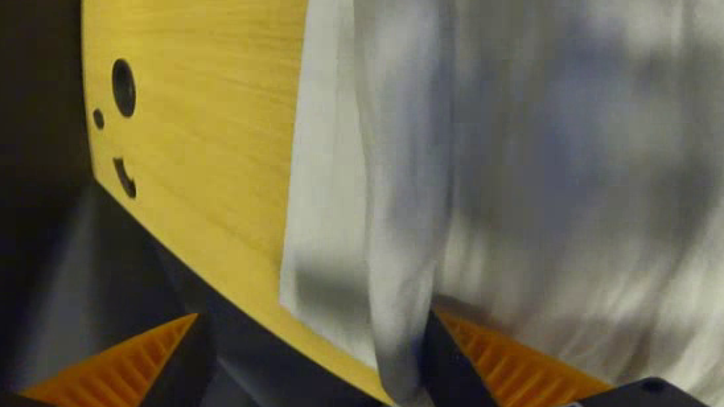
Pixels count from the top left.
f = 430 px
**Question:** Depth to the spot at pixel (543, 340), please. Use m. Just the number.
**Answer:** 0.136

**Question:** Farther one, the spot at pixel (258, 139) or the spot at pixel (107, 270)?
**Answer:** spot at pixel (107, 270)

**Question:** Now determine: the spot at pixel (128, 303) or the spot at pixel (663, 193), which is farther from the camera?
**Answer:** spot at pixel (128, 303)

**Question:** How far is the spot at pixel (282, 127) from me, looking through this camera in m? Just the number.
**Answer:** 0.188

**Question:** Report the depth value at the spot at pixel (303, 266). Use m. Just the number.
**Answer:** 0.212

